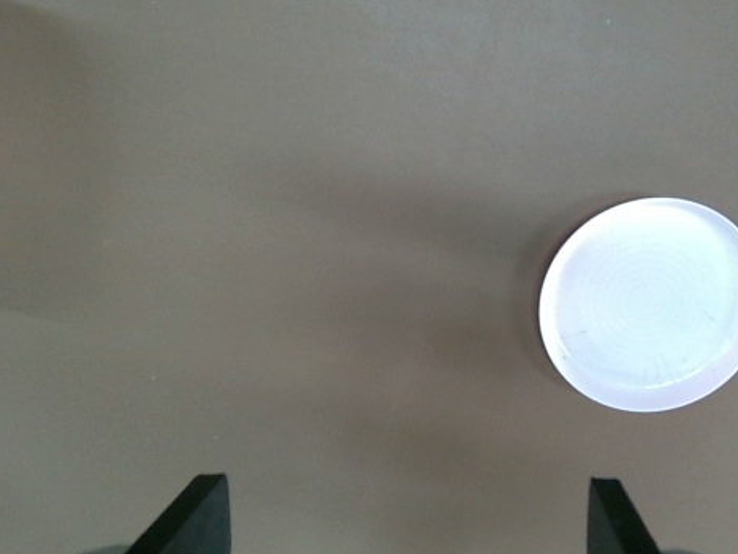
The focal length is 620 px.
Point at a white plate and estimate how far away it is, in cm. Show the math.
Pixel: (653, 298)
Opposite edges: (652, 198), (652, 410)
Size in the image = 410 - 198 = 212 px
Real size: about 18.7 cm
Depth = focal length * real size / size in the image = 620 * 18.7 / 212 = 54.7 cm
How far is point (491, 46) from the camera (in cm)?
47.8
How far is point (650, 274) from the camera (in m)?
0.51
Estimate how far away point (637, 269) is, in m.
0.51
